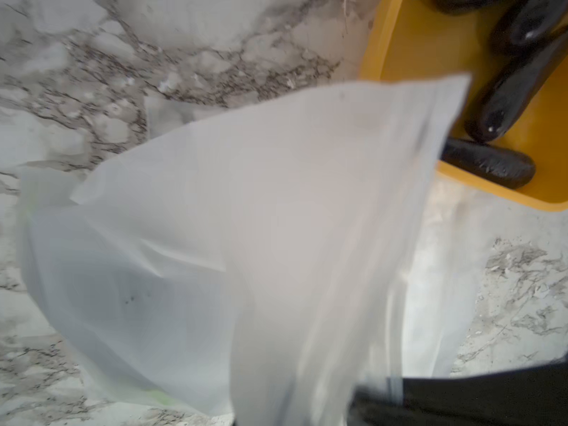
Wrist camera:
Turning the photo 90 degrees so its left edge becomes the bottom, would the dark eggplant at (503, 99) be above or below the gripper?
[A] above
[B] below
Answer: A
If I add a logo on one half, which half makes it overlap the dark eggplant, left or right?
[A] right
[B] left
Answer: A
